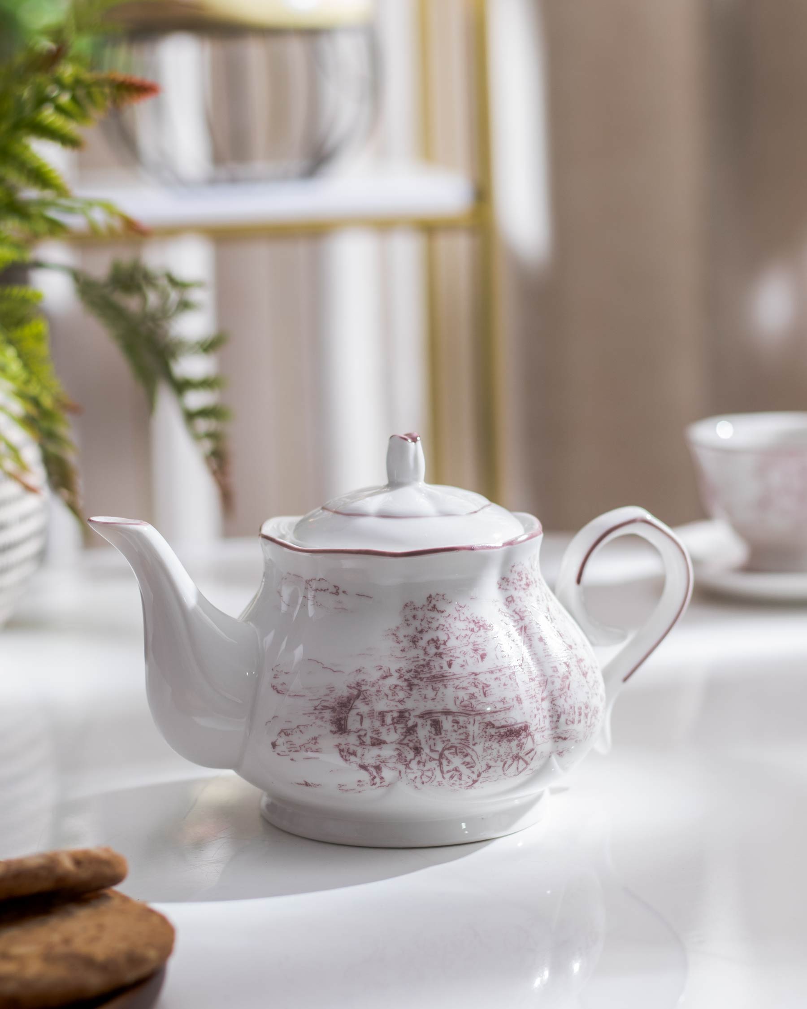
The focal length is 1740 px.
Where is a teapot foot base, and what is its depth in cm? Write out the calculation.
Location: (408, 828)
Opposite edges: (272, 825), (543, 817)
Span in the image = sqrt((543 - 272)**2 + (825 - 817)**2) = 271 px
Physical span ~ 10.3 cm
Depth = focal length * physical span / span in the image = 1740 * 10.3 / 271 = 66.1 cm
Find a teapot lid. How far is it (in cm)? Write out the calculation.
Location: (406, 513)
Opposite edges: (296, 523), (511, 513)
Span in the image = sqrt((511 - 296)**2 + (523 - 513)**2) = 215 px
Physical span ~ 8.3 cm
Depth = focal length * physical span / span in the image = 1740 * 8.3 / 215 = 67.2 cm
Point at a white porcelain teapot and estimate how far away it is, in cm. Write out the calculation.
Location: (392, 660)
Opposite edges: (146, 672), (671, 628)
Span in the image = sqrt((671 - 146)**2 + (672 - 628)**2) = 527 px
Physical span ~ 19.8 cm
Depth = focal length * physical span / span in the image = 1740 * 19.8 / 527 = 65.4 cm
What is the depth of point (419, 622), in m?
0.646
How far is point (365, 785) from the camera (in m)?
0.634
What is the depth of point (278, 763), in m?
0.645
